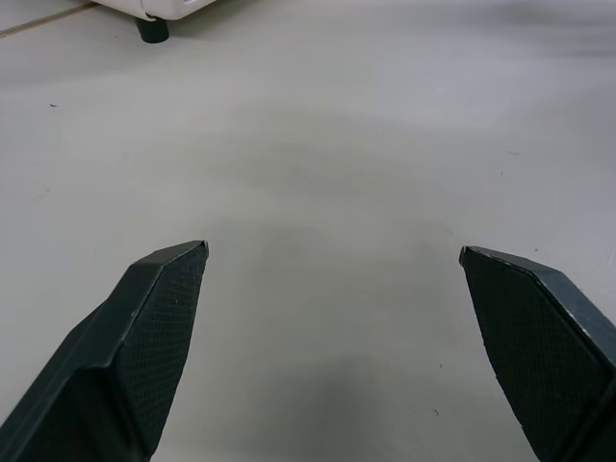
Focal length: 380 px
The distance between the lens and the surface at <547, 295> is 69 mm.
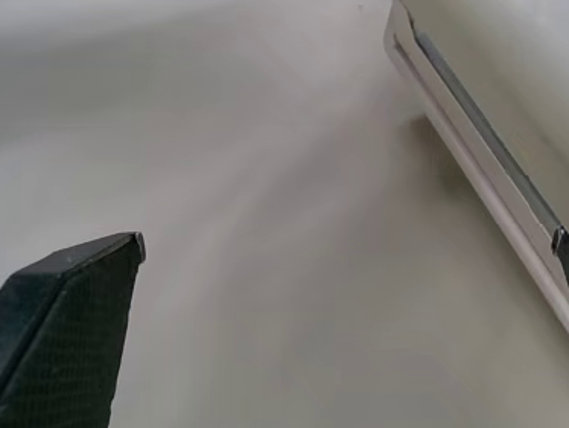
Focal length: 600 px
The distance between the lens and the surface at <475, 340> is 187 mm.
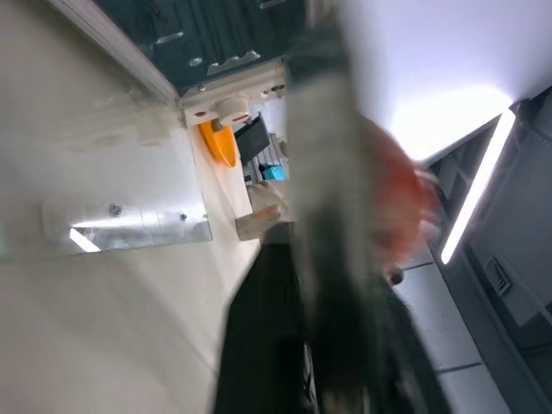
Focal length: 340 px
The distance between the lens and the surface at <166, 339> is 264 mm.
